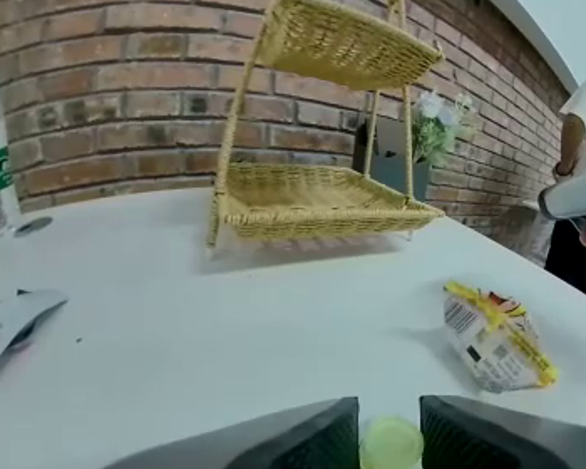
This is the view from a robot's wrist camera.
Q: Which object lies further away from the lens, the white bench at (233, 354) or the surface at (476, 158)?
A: surface at (476, 158)
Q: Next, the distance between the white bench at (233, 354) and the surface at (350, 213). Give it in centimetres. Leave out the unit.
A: 14.0
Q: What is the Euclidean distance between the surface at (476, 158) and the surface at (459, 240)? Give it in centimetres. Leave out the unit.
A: 73.6
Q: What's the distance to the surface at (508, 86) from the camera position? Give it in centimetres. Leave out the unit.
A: 71.7
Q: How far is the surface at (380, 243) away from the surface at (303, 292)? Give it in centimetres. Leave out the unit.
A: 14.2
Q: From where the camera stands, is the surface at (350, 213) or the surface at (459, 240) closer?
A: surface at (350, 213)
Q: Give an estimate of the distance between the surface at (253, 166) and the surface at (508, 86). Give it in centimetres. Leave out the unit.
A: 104.9
